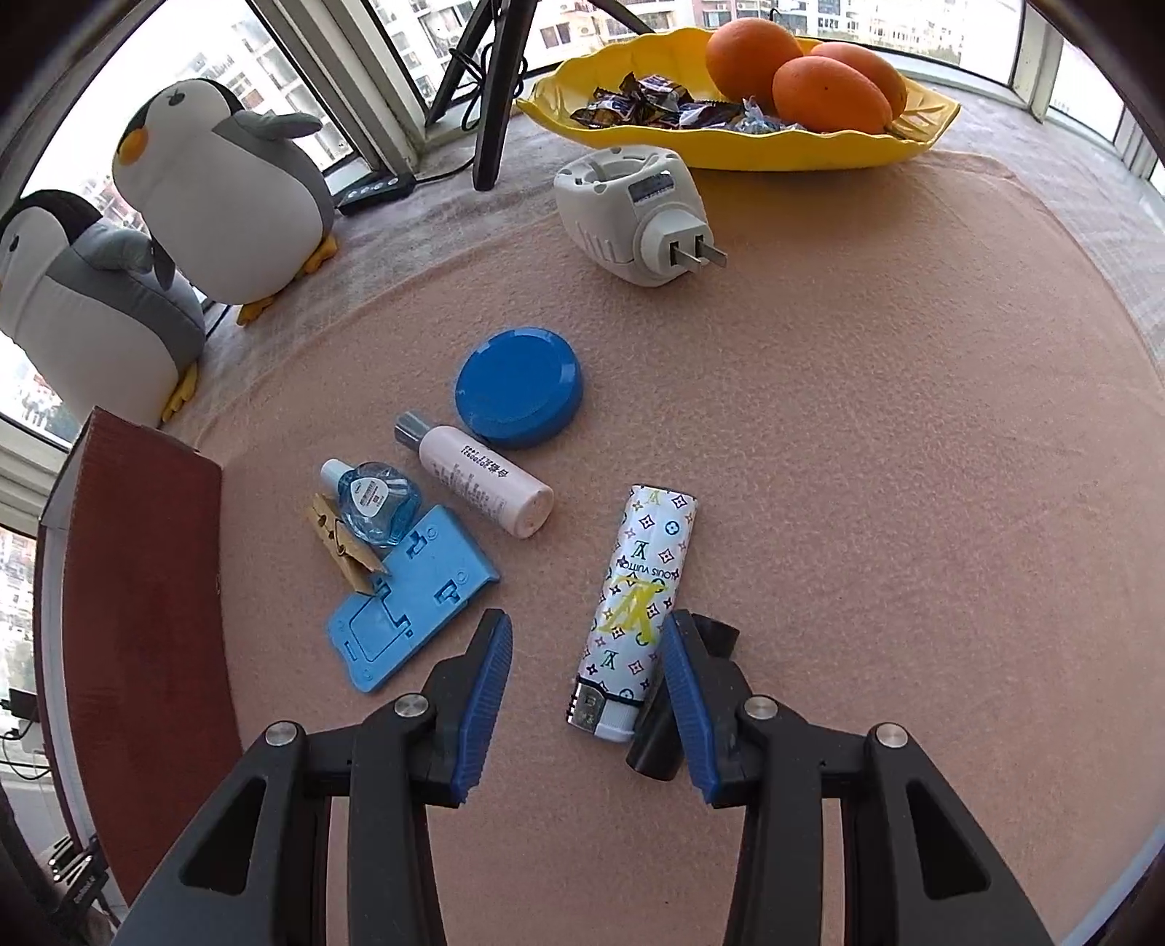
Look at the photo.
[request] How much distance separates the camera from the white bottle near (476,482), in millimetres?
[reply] 148 millimetres or so.
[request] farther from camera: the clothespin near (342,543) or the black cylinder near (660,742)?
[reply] The clothespin is the farther one.
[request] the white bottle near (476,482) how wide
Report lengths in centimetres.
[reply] Approximately 1.9 centimetres.
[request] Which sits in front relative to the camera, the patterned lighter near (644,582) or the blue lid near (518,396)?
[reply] Pretty sure it's the patterned lighter.
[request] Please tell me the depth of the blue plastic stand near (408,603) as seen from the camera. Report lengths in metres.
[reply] Estimated at 0.155 metres.
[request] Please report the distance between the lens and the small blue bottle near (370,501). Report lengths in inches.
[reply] Somewhere near 6.3 inches.
